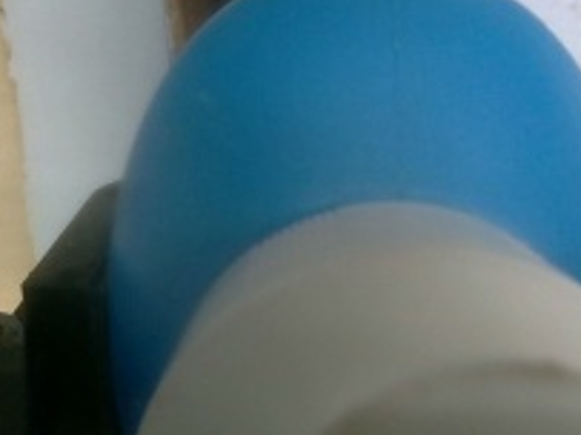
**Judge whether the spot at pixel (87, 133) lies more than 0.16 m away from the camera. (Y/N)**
Y

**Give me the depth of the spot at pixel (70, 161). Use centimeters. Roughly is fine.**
40

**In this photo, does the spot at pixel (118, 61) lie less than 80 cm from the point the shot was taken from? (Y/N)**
Y

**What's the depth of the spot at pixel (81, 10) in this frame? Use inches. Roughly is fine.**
15

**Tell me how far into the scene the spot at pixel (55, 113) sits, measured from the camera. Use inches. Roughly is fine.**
15

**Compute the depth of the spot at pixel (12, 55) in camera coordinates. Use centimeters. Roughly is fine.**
38

